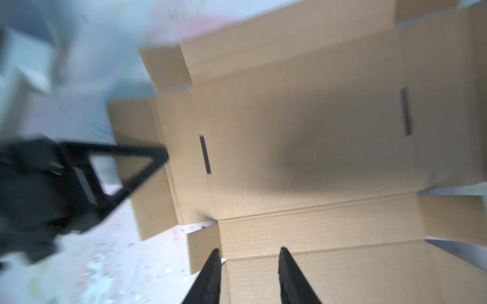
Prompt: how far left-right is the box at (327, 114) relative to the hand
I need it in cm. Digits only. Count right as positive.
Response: 8.4

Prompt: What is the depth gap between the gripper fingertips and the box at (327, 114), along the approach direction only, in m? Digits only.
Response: 0.115

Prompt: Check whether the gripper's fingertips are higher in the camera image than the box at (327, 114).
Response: no

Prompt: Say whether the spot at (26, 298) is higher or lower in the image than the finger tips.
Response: lower

